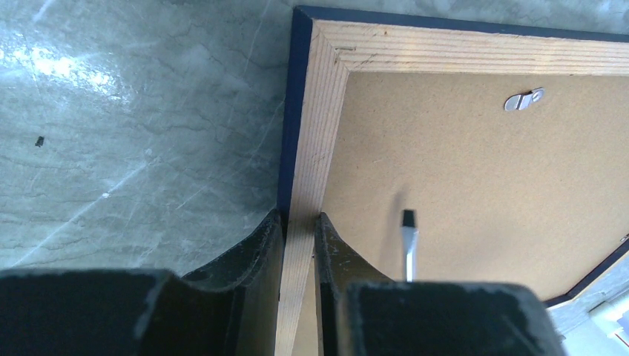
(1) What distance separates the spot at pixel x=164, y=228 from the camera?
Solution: 14.1 centimetres.
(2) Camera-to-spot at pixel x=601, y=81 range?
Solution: 16.5 centimetres.
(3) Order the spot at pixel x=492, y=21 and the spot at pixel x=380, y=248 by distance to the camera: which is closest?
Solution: The spot at pixel x=492, y=21.
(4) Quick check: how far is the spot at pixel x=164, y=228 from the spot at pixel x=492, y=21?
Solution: 16.3 centimetres.
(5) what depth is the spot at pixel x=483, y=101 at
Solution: 14.6 centimetres.
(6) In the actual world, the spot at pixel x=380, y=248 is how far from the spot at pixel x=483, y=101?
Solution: 10.0 centimetres.
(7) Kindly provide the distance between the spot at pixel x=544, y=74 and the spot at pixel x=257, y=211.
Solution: 14.1 centimetres.
